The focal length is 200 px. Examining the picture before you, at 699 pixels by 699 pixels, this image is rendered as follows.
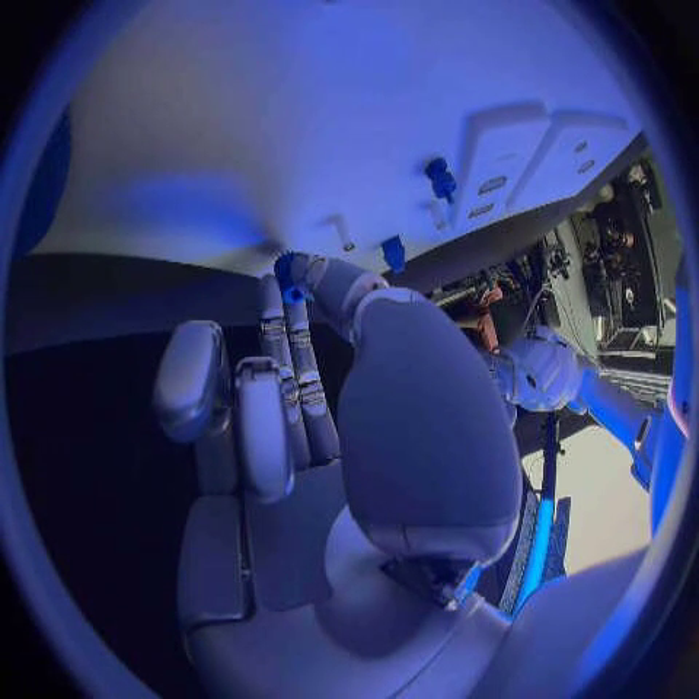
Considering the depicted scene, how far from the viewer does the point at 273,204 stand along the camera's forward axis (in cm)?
8.6

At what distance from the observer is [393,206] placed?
0.395 feet

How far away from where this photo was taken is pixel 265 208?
0.09m

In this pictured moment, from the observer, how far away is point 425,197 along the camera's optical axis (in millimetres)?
118

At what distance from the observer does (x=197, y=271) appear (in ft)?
0.36

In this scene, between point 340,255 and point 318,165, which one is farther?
point 340,255

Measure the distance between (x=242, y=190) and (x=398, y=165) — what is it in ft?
0.26

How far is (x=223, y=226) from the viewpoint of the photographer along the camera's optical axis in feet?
0.28

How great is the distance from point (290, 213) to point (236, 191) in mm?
34

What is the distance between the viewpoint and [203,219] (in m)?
0.07

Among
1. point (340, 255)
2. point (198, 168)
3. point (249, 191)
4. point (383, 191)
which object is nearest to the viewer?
point (198, 168)

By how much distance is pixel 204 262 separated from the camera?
0.10 m

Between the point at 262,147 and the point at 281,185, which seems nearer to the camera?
the point at 262,147

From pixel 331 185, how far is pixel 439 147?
0.06 metres

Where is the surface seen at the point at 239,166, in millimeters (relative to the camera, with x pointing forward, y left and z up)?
(59, 42, 59)

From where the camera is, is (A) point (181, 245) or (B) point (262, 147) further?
(A) point (181, 245)

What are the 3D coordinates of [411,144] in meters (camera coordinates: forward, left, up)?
(0.073, -0.033, 0.081)

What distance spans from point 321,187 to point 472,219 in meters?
0.15

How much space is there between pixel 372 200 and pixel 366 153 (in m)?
0.04

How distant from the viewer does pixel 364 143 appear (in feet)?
0.23

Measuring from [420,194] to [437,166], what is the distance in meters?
0.03

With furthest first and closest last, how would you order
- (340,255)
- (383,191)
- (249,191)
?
(340,255), (383,191), (249,191)

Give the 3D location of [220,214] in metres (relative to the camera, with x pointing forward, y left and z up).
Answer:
(0.076, 0.060, 0.053)
